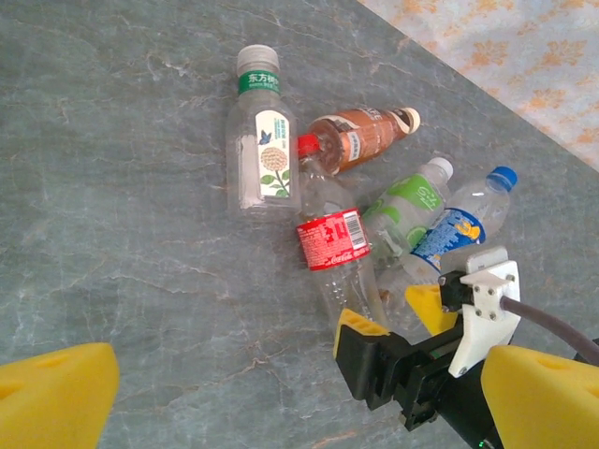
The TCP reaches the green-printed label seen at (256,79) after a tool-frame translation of two inches left, two inches up and eleven inches forward.
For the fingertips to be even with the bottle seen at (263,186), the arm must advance nine inches.
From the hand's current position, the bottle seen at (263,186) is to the left.
